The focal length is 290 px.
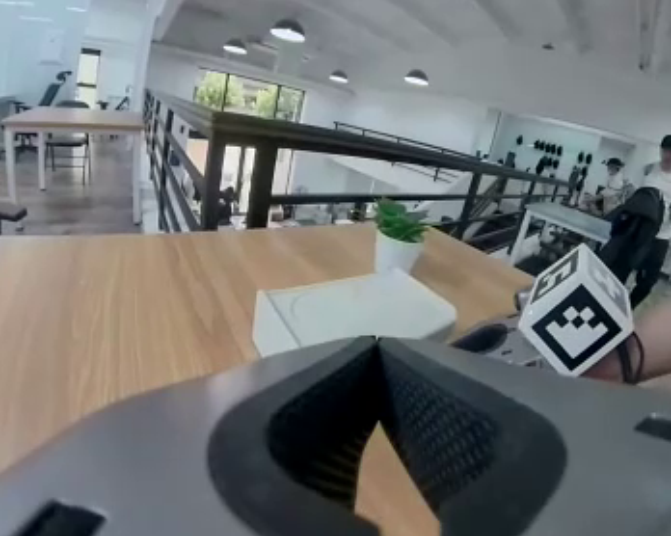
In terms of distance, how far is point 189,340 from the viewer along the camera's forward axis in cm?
39.0

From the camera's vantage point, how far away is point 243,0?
429.4 centimetres

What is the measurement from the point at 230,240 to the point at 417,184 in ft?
19.066

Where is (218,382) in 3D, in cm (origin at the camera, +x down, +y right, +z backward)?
(3.3, -3.3, -8.2)

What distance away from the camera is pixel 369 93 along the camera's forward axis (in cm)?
580.2

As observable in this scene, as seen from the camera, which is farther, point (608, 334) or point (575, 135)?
point (575, 135)

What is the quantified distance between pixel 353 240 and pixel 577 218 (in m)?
2.630

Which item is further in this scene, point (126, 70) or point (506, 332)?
point (126, 70)

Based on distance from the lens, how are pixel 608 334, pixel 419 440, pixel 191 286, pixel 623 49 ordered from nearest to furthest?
pixel 419 440, pixel 608 334, pixel 191 286, pixel 623 49

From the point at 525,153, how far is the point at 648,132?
2.391 m

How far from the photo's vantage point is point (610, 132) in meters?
3.362

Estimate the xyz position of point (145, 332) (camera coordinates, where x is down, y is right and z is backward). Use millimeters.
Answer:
(96, -257, -379)

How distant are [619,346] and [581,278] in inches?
3.17

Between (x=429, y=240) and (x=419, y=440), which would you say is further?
(x=429, y=240)

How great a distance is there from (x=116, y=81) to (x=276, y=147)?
15.662 feet

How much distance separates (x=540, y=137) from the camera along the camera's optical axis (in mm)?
4441

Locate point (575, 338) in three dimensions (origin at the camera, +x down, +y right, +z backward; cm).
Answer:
(6.2, 17.4, -17.8)

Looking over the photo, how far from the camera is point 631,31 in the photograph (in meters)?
2.020

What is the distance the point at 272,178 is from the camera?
0.856 meters

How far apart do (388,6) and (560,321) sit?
5.904 meters

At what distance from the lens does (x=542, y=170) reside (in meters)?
4.609

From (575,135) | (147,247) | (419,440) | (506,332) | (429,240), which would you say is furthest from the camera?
(575,135)

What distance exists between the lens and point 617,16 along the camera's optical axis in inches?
74.47
